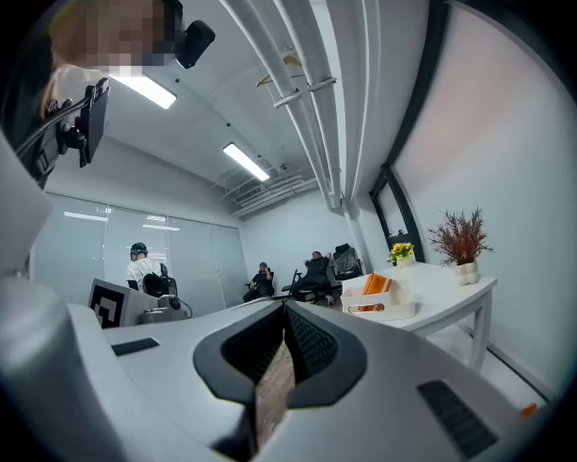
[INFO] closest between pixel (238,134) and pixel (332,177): pixel (332,177)
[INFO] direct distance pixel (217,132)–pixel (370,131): 8.0 ft
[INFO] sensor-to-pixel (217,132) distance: 6.8 ft
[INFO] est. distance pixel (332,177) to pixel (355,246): 6.5 ft
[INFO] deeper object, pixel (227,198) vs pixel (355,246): pixel (227,198)
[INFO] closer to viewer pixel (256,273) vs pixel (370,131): pixel (370,131)
